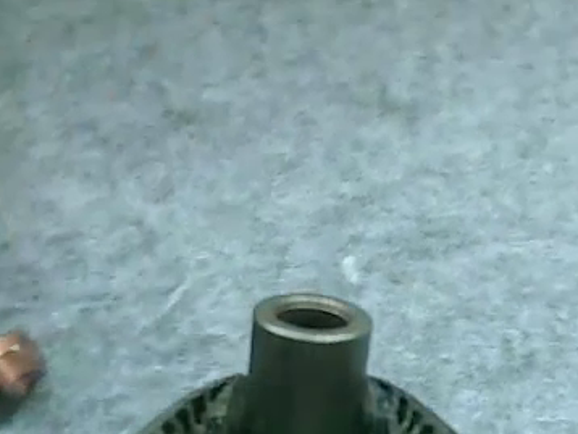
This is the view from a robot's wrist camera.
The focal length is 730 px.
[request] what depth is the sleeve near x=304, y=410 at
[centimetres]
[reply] 10.3
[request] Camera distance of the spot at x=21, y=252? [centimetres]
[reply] 23.6
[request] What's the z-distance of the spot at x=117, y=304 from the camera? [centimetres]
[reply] 22.6
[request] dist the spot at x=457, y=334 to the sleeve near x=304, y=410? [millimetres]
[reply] 120
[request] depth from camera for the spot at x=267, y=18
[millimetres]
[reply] 268
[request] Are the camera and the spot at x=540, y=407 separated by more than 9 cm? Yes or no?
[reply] Yes
